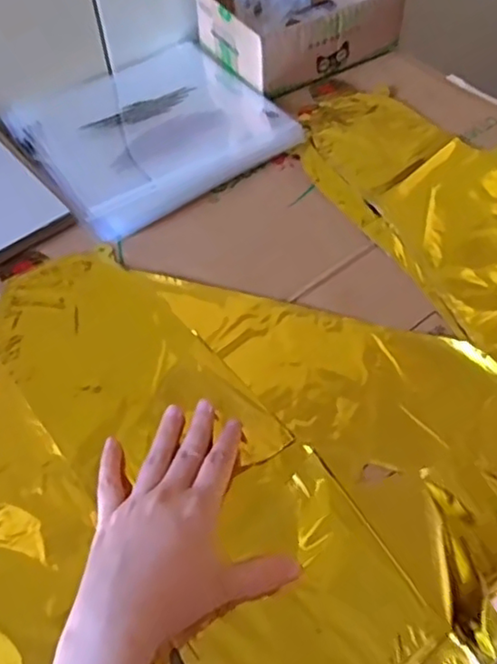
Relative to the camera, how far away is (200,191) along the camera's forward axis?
56.3cm

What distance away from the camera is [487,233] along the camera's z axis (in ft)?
1.685

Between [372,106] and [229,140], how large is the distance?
0.489 ft

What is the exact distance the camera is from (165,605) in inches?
12.94

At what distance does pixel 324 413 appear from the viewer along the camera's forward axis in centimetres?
43.9

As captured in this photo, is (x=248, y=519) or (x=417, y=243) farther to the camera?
(x=417, y=243)

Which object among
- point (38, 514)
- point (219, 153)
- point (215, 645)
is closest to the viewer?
point (215, 645)

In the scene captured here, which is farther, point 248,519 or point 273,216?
point 273,216

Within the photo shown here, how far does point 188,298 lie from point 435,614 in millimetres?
271

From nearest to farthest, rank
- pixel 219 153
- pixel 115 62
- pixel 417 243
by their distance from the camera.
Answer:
pixel 417 243
pixel 219 153
pixel 115 62

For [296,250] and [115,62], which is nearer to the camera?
[296,250]

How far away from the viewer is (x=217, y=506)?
379 mm

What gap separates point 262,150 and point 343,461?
0.306 meters

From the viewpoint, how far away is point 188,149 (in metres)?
0.578

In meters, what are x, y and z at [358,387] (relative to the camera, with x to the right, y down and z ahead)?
(0.078, 0.039, 0.449)

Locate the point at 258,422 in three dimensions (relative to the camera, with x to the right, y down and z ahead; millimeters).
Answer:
(7, 62, 435)

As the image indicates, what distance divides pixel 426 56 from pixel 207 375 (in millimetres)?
1189

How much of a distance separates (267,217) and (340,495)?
0.822 ft

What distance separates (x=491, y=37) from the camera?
1.306 meters

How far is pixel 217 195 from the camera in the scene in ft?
1.847

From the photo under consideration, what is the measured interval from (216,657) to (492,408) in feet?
0.777

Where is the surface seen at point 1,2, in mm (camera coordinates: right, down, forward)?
(-253, -337, 624)

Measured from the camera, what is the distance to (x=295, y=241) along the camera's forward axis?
0.527 metres
